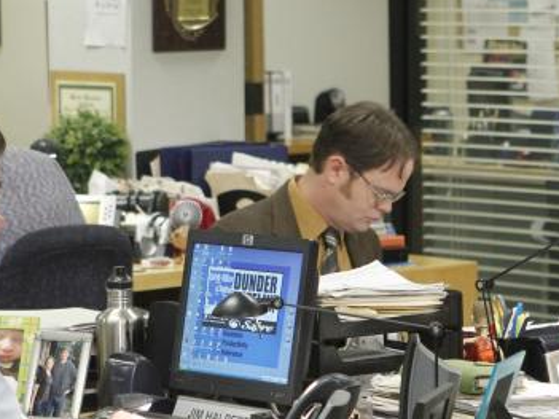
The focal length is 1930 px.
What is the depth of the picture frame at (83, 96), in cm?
755.9
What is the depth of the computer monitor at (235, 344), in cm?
370.3
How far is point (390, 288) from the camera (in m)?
3.82
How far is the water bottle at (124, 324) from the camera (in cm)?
398.8
